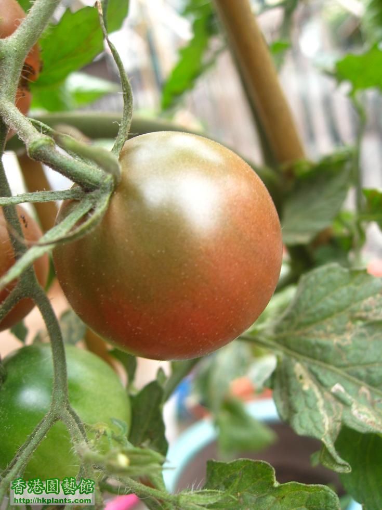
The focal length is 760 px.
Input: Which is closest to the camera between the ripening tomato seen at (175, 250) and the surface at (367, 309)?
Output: The ripening tomato seen at (175, 250).
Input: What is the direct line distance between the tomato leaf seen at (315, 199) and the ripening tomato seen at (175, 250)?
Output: 9.4 cm.
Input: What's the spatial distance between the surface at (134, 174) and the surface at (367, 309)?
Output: 6.5 cm.
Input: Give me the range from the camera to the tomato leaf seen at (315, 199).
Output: 20.7 cm.
